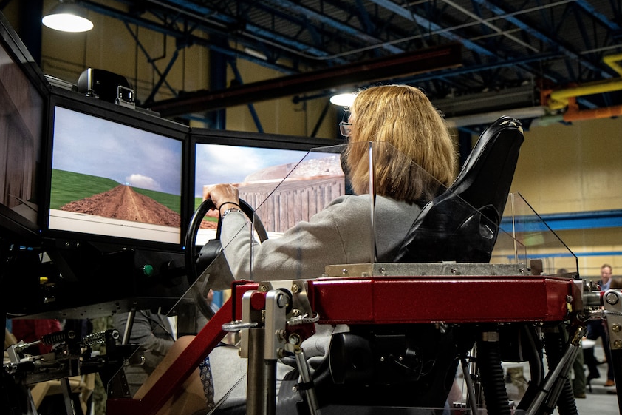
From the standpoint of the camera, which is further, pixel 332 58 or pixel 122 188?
pixel 332 58

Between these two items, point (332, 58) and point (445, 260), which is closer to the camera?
point (445, 260)

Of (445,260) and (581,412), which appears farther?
(581,412)

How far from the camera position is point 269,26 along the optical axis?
1264 centimetres

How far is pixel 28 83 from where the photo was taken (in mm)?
2097

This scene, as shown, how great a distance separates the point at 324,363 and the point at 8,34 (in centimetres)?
112

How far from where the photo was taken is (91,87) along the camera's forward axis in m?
2.66

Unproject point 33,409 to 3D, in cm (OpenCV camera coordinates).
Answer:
(-81, 59, 216)

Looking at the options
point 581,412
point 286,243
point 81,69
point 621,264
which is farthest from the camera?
point 621,264

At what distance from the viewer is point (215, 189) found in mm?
2563

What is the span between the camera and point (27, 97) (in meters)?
2.09

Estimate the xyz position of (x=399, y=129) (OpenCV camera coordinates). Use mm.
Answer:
(239, -212, 1937)

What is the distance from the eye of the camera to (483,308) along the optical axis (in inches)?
60.7

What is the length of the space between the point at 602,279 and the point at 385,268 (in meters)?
11.3

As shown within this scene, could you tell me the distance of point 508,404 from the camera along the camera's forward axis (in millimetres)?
1620

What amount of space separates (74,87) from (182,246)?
2.42 ft

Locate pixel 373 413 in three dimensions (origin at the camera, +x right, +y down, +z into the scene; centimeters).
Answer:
(14, 46, 163)

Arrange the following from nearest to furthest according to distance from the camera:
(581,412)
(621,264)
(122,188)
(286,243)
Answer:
1. (286,243)
2. (122,188)
3. (581,412)
4. (621,264)

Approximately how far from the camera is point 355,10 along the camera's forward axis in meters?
11.8

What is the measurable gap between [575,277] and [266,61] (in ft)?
37.4

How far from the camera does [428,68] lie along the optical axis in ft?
26.5

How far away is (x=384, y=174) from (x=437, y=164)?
0.34 meters

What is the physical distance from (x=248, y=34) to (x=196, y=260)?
9.93 m
